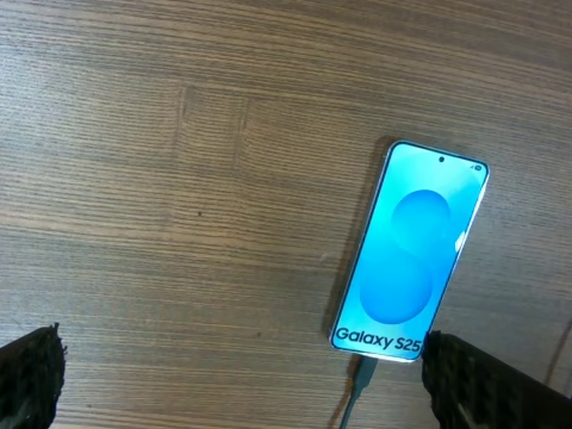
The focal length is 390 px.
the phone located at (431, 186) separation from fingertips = 196 millimetres
